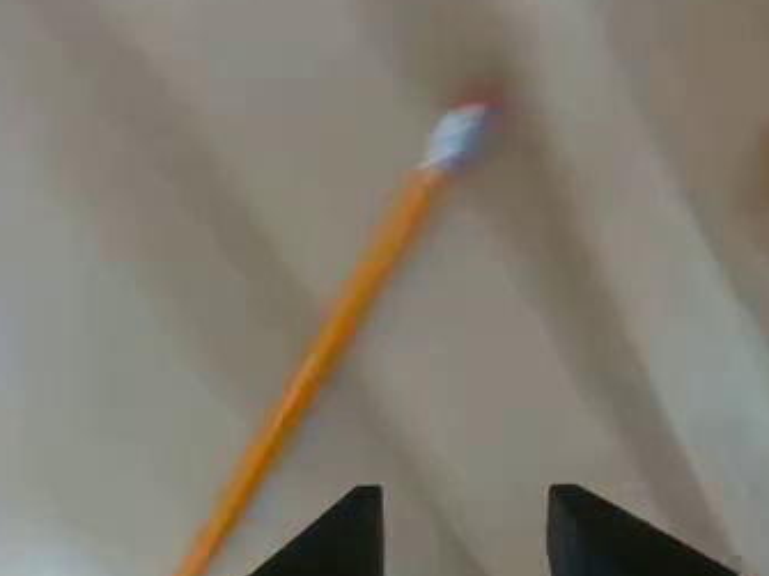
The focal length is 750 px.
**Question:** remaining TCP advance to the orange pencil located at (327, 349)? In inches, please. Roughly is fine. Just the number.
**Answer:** 4

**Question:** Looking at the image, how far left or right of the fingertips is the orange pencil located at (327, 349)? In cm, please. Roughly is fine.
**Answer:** left by 3

